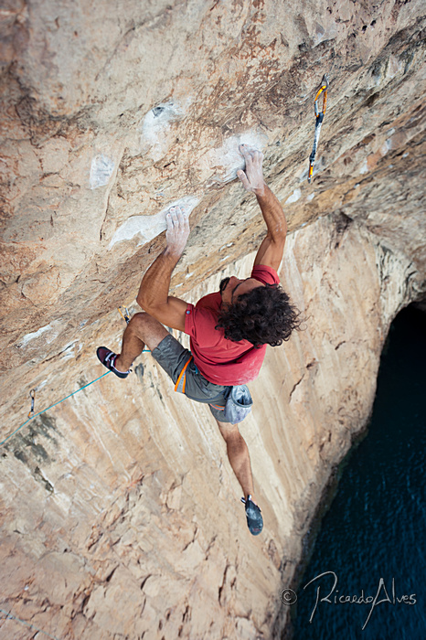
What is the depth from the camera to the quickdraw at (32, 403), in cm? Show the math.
Edges: (33, 389), (30, 417)
Real size across the line of sight ≈ 18.2 cm
Size in pixels = √((33 − 30)² + (417 − 389)²) = 28 px
Focal length ≈ 380 px
Distance from the camera = focal length × real size ÷ size in pixels = 380 × 18.2 ÷ 28 = 247.0 cm
